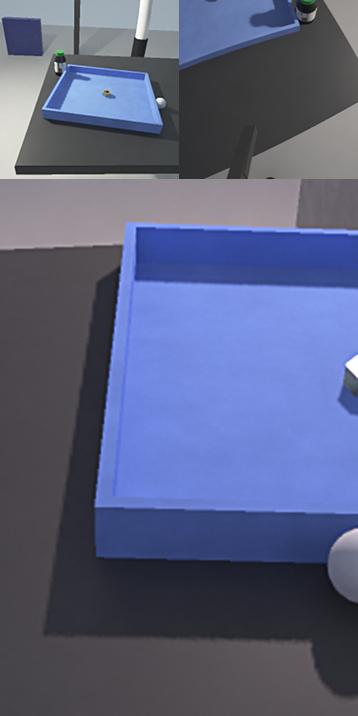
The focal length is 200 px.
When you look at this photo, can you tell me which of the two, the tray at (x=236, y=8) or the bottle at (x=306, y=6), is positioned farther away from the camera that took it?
tray
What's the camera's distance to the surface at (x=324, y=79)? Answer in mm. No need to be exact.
415
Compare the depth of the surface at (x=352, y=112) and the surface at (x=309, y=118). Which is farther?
surface at (x=352, y=112)
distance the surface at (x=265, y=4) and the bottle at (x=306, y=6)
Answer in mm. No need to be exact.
126
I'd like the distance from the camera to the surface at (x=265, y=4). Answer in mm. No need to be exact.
446
